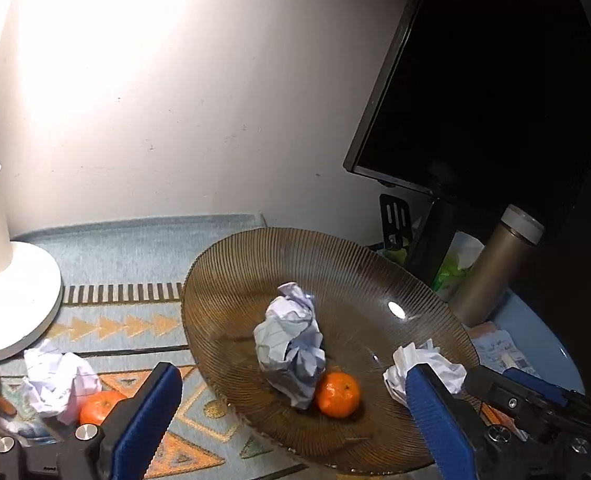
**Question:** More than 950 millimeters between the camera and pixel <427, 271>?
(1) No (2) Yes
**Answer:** 1

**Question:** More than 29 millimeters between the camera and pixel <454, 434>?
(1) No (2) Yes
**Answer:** 2

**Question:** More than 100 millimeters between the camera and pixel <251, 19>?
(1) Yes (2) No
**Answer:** 1

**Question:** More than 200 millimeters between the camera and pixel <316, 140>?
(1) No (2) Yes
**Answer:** 2

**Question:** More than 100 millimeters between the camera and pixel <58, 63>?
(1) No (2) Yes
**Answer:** 2

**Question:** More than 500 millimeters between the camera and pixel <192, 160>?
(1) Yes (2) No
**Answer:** 2

